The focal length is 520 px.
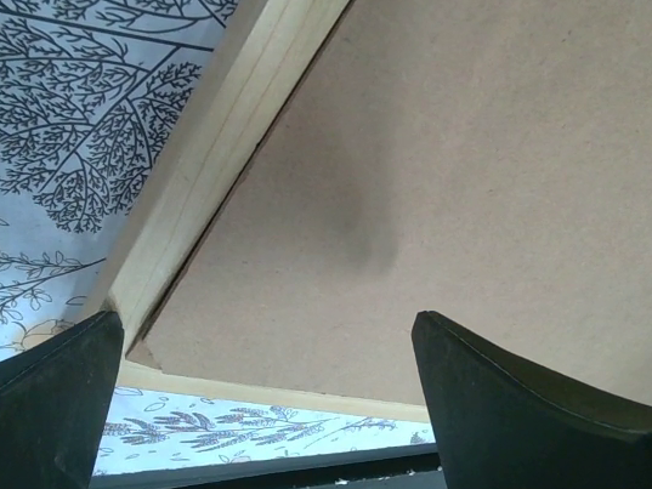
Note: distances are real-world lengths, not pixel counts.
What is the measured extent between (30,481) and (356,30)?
0.110 meters

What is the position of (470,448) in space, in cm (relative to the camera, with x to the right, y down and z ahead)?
(3.0, 4.2, 11.0)

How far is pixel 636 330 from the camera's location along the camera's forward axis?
259 millimetres

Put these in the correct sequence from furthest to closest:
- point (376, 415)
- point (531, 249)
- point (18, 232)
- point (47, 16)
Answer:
point (376, 415) → point (531, 249) → point (18, 232) → point (47, 16)

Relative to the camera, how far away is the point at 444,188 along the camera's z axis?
0.515 ft

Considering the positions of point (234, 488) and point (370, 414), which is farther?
point (234, 488)

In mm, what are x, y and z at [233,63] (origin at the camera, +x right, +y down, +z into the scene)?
(-20, -40, 114)

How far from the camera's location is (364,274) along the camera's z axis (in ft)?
0.566

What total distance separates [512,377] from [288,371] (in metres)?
0.115

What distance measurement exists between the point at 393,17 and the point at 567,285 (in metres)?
0.141

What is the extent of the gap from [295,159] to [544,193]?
0.086m

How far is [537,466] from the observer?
0.273 ft

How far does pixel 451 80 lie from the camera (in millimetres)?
132

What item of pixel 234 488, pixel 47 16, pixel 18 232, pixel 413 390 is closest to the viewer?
pixel 47 16

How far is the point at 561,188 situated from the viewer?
0.172m

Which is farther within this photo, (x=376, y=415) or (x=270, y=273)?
(x=376, y=415)

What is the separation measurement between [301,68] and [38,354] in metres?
0.083

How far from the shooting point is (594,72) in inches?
5.69

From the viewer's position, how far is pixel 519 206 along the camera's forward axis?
0.566 feet

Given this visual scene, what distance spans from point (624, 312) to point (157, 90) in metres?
0.221

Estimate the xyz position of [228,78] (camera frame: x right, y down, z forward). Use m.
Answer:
(-0.022, -0.037, 0.116)

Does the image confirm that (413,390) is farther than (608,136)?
Yes

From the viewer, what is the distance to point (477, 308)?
0.674ft
